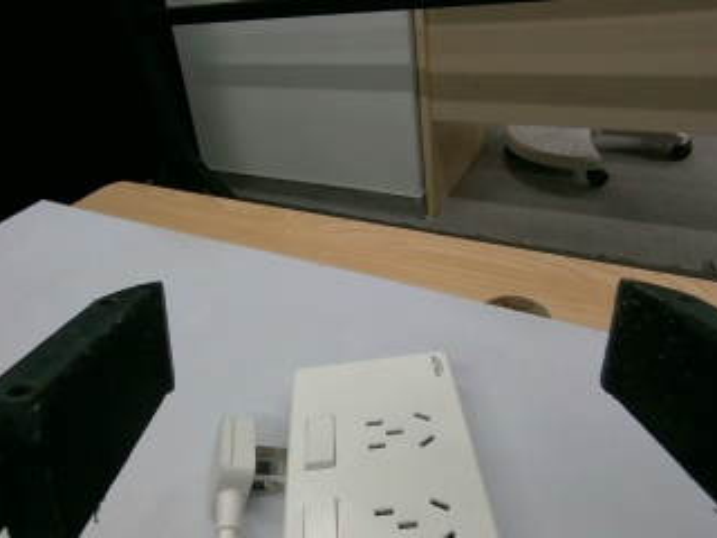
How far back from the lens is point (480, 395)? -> Point (480, 395) sits about 273 millimetres away.
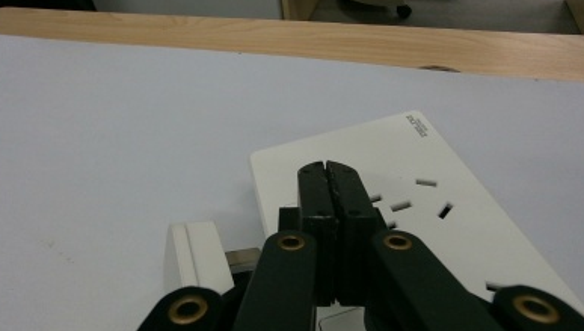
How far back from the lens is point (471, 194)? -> Point (471, 194) sits about 123 millimetres away.
